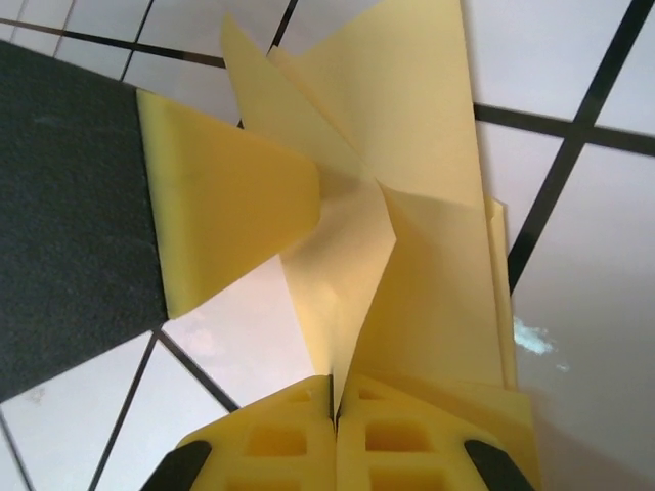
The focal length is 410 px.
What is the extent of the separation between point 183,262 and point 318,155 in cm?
5.9

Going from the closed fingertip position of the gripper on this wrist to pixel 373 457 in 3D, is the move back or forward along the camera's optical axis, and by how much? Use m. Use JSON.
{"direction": "back", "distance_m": 0.035}

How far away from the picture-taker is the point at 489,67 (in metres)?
0.094

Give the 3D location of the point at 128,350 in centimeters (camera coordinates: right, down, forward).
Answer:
(-7.7, 3.9, 15.5)

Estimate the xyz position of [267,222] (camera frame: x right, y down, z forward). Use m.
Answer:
(-0.011, -0.005, 0.077)

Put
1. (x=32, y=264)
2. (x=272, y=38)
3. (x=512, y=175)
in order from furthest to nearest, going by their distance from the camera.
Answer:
(x=272, y=38) → (x=512, y=175) → (x=32, y=264)

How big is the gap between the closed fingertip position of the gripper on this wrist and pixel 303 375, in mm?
18

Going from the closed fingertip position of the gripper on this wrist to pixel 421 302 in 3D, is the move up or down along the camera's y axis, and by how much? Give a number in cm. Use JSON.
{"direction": "up", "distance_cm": 2.3}

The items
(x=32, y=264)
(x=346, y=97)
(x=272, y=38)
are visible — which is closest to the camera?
(x=32, y=264)

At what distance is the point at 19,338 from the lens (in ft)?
0.193

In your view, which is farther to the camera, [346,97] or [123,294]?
[346,97]

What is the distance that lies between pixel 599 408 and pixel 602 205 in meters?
0.038

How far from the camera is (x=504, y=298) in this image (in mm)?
83

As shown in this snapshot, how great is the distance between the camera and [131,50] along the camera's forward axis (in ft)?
0.647

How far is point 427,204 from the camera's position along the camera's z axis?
92 millimetres

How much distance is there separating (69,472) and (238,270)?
0.506ft

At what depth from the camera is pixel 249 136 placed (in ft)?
0.241

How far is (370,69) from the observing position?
107mm

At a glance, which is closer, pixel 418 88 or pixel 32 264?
pixel 32 264

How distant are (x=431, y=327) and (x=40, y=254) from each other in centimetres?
7.2

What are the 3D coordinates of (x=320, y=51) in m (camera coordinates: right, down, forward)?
(-0.002, -0.059, 0.120)

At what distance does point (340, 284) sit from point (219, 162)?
4.6 centimetres

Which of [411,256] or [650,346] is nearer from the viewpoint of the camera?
[650,346]

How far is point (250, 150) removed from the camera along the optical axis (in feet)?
0.240

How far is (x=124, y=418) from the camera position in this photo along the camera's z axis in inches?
5.89

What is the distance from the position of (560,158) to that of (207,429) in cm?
8.5

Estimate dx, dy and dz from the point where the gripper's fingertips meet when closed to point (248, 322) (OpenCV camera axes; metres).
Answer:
(-0.026, -0.012, 0.030)
